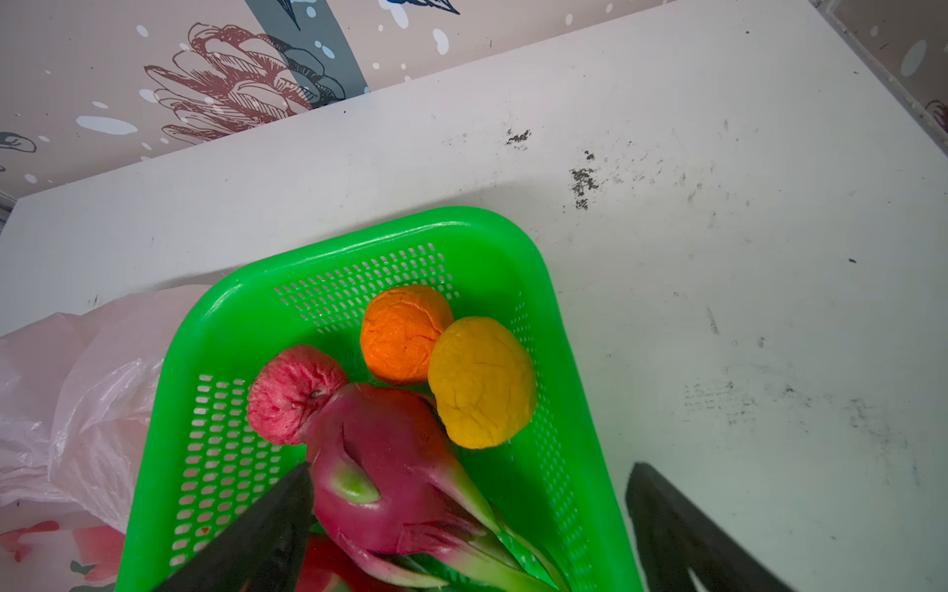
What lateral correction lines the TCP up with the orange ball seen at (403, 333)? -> 5 cm left.
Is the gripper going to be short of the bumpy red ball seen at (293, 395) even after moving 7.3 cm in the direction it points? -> Yes.
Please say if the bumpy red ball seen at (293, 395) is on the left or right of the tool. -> Left.
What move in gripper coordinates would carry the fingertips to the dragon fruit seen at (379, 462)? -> 5 cm left, 8 cm down, 6 cm forward.
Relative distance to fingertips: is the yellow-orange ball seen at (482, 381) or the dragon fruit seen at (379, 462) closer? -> The yellow-orange ball.
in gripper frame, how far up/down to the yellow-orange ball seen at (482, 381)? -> 4 cm down.
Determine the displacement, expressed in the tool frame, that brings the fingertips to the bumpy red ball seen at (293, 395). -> 13 cm left, 8 cm down, 12 cm forward.
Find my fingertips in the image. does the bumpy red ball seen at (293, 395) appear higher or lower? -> Higher.
